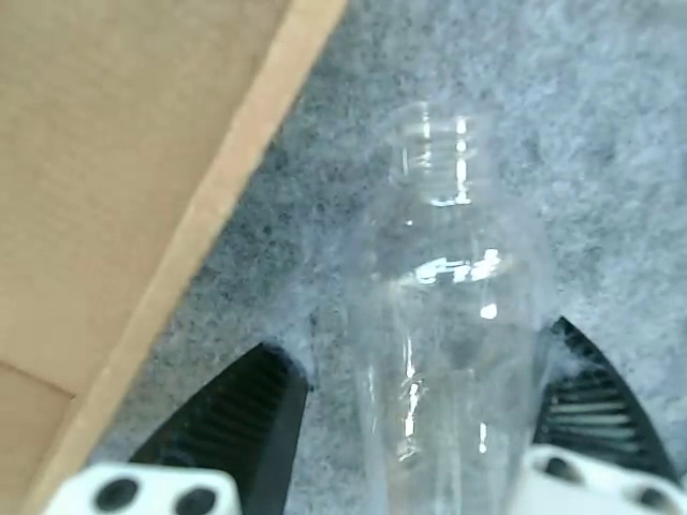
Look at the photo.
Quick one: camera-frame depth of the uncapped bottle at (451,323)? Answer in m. About 0.126 meters.
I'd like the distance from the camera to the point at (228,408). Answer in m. About 0.095 meters.
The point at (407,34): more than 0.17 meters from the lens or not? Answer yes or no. No.
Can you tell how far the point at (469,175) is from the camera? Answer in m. About 0.110 meters.
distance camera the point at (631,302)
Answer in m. About 0.125 meters.
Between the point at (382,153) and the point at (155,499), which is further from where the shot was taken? The point at (382,153).
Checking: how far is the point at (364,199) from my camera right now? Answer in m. About 0.115 meters.
